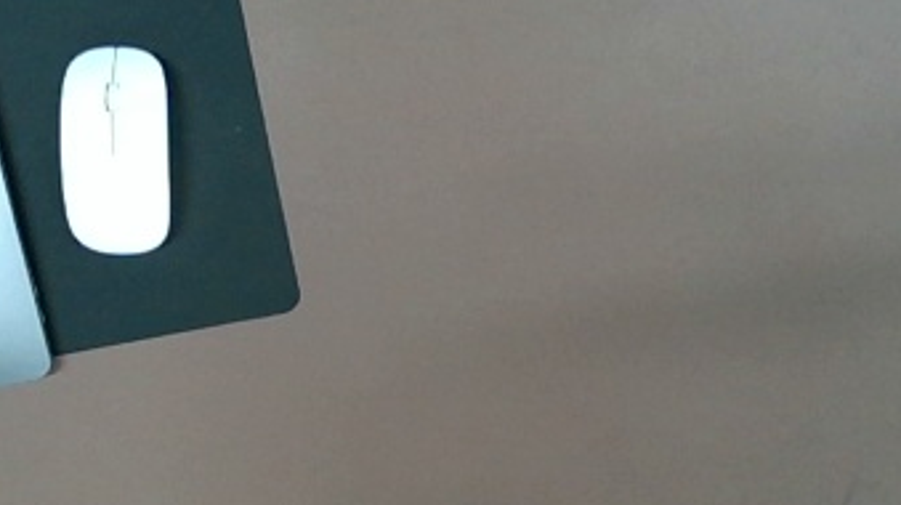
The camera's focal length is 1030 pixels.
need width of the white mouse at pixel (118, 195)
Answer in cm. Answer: 5.8 cm
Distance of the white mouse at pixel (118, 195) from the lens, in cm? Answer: 56.0 cm
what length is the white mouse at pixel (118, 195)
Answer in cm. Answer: 11.3 cm
